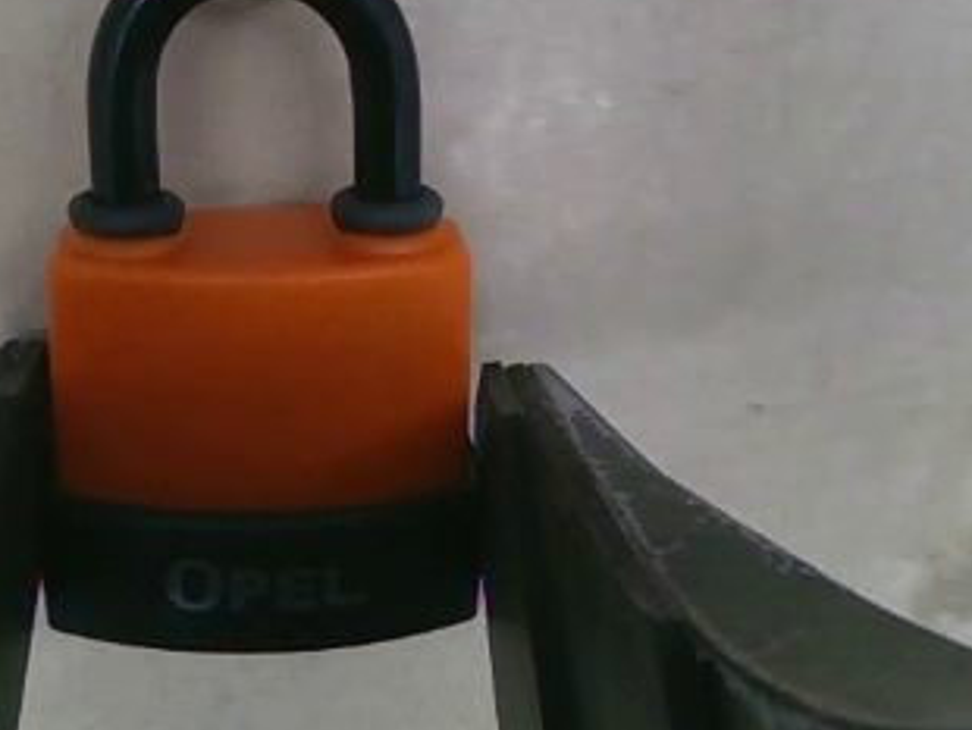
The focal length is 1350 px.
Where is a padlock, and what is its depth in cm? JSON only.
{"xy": [258, 527], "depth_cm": 13.1}
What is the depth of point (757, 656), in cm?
7.0
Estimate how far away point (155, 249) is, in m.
0.131
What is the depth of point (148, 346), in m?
0.129
